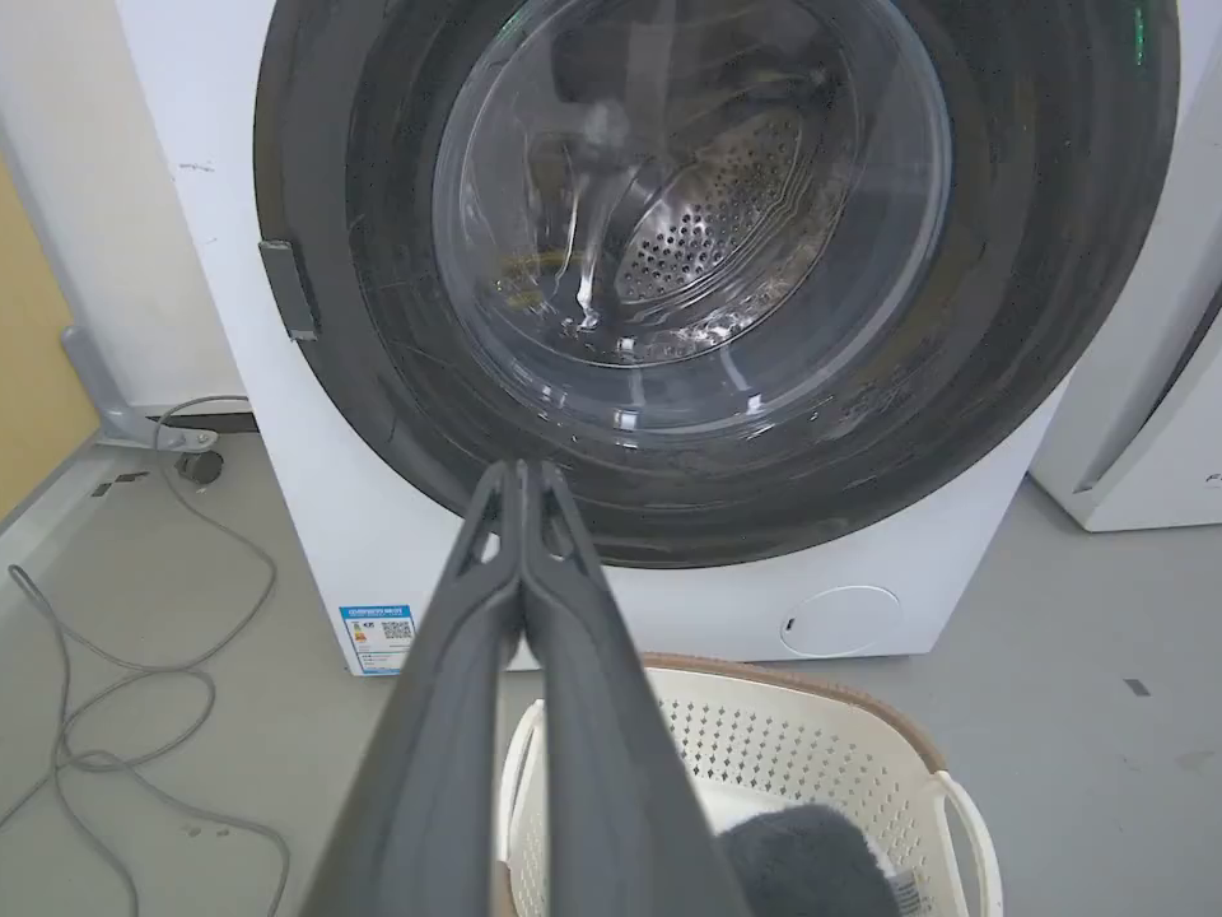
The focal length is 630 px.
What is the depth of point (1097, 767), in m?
0.56
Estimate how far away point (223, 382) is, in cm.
108.0
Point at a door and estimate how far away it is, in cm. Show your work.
Pixel: (1026, 320)
Edge pixels: (271, 284), (1123, 284)
Apparent size = 1123 - 271 = 852 px
Real size ≈ 48.5 cm
Distance from the camera = focal length · real size / apparent size = 630 · 48.5 / 852 = 35.9 cm
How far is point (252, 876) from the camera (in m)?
0.54
